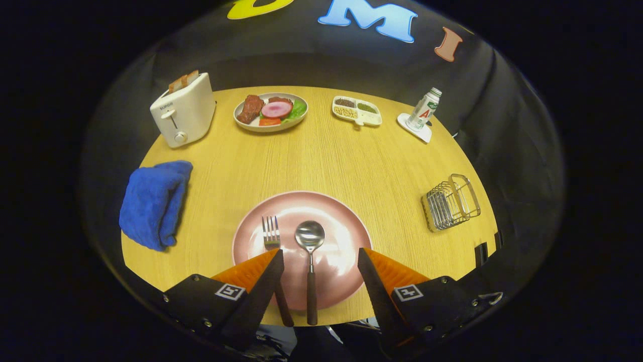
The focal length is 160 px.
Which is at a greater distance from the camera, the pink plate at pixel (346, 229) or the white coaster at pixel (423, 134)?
the white coaster
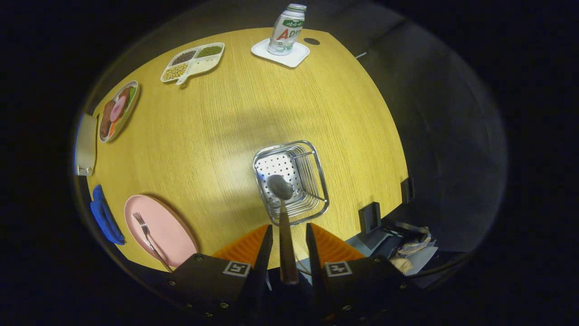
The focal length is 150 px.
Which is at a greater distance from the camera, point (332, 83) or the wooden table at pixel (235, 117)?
point (332, 83)
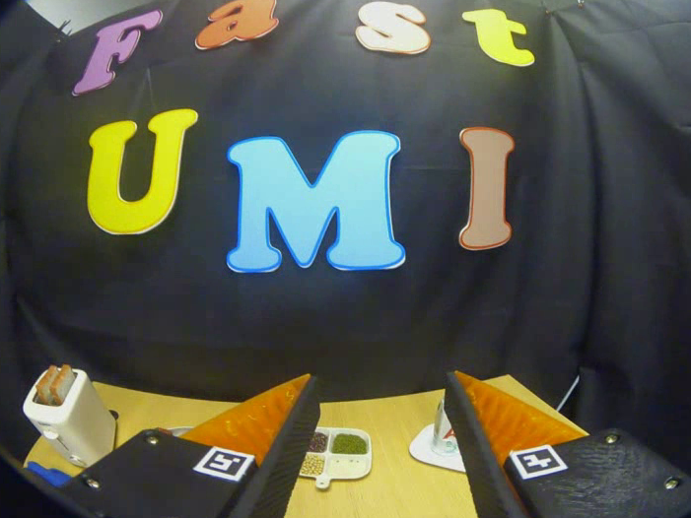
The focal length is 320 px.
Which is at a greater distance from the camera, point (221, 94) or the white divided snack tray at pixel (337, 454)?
point (221, 94)
